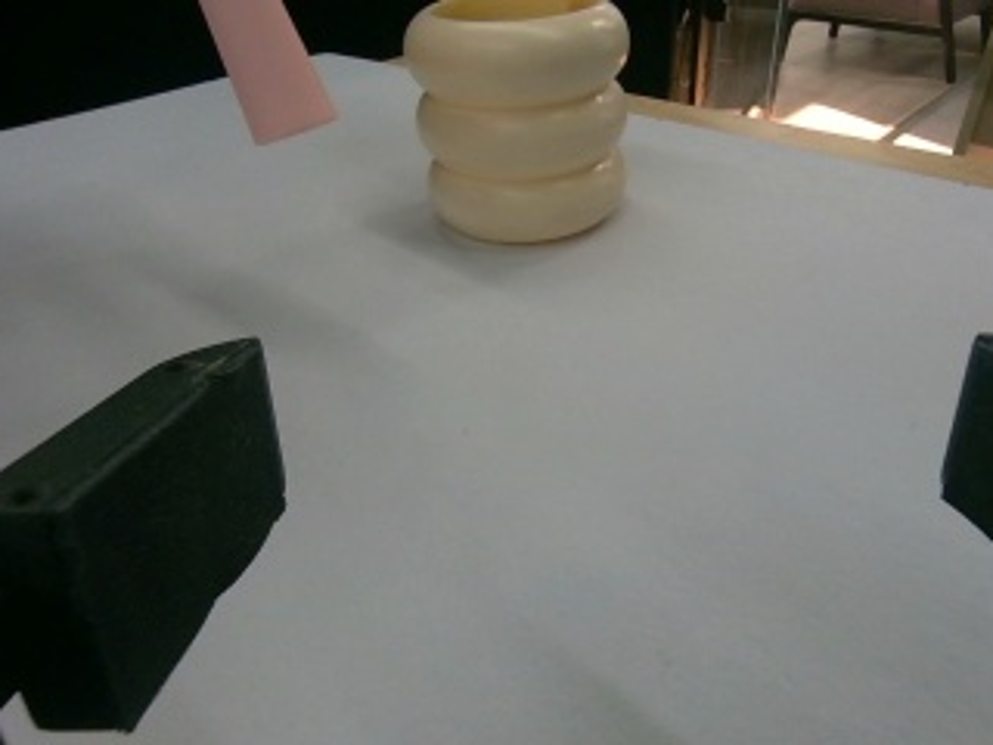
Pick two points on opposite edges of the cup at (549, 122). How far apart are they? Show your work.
Actual size ~ 9.7 cm
Endpoints: (417, 122), (625, 122)
Apparent size = 625 - 417 = 208 px
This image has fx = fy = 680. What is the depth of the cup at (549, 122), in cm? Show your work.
Distance = focal length * actual size / apparent size = 680 * 9.7 / 208 = 31.7 cm
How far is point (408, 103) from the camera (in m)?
0.53
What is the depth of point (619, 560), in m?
0.18
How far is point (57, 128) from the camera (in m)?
0.51
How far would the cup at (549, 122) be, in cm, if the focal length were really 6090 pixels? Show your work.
Distance = focal length * actual size / apparent size = 6090 * 9.7 / 208 = 284.0 cm
